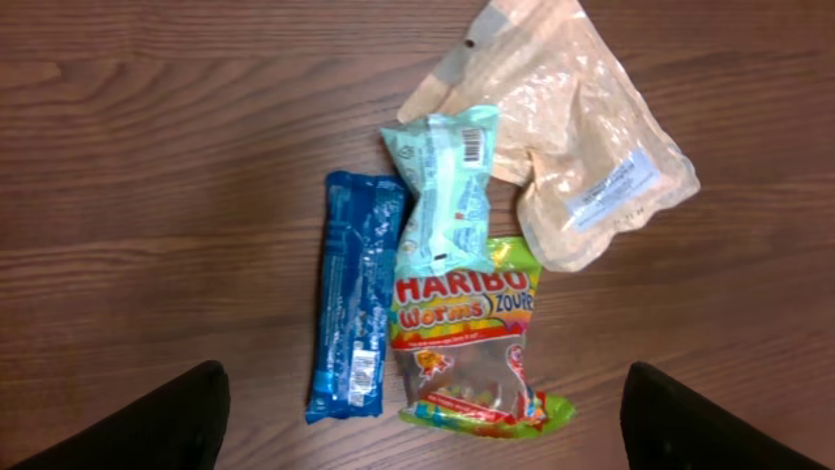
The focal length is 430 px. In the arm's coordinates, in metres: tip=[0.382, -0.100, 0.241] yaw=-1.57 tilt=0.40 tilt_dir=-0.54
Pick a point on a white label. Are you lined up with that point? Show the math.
White label: pixel (633, 176)
Spot straight below the gripper: (353, 245)
Gap right in the picture ≈ 0.211 m
Gap up in the picture ≈ 0.053 m
Picture right, in the arm's axes = (cos(yaw), sin(yaw)) = (cos(-1.57), sin(-1.57)) = (0.001, -1.000)
Picture up, in the arm's axes = (-sin(yaw), cos(yaw)) = (1.000, 0.001)
Move = gap right × picture right + gap up × picture up = 0.211 × (0.001, -1.000) + 0.053 × (1.000, 0.001) = (0.053, -0.211) m
New position = tip + move = (0.382, -0.100) + (0.053, -0.211) = (0.435, -0.311) m
Distance to move = √(0.053² + (-0.211)²) = 0.218 m
Lined up (within 0.02 m)? 0.218 ≥ 0.02, so no
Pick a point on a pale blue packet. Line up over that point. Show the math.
Pale blue packet: pixel (441, 145)
Spot straight below the gripper: (353, 245)
Gap right in the picture ≈ 0.059 m
Gap up in the picture ≈ 0.071 m
Picture right, in the arm's axes = (cos(yaw), sin(yaw)) = (cos(-1.57), sin(-1.57)) = (0.001, -1.000)
Picture up, in the arm's axes = (-sin(yaw), cos(yaw)) = (1.000, 0.001)
Move = gap right × picture right + gap up × picture up = 0.059 × (0.001, -1.000) + 0.071 × (1.000, 0.001) = (0.071, -0.059) m
New position = tip + move = (0.382, -0.100) + (0.071, -0.059) = (0.453, -0.159) m
Distance to move = √(0.071² + (-0.059)²) = 0.092 m
Lined up before moving (within 0.02 m)? 0.092 ≥ 0.02, so no
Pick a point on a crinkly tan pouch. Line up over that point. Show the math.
Crinkly tan pouch: pixel (587, 150)
Spot straight below the gripper: (353, 245)
Gap right in the picture ≈ 0.179 m
Gap up in the picture ≈ 0.072 m
Picture right, in the arm's axes = (cos(yaw), sin(yaw)) = (cos(-1.57), sin(-1.57)) = (0.001, -1.000)
Picture up, in the arm's axes = (-sin(yaw), cos(yaw)) = (1.000, 0.001)
Move = gap right × picture right + gap up × picture up = 0.179 × (0.001, -1.000) + 0.072 × (1.000, 0.001) = (0.072, -0.179) m
New position = tip + move = (0.382, -0.100) + (0.072, -0.179) = (0.454, -0.279) m
Distance to move = √(0.072² + (-0.179)²) = 0.193 m
Lined up before moving (within 0.02 m)? 0.193 ≥ 0.02, so no
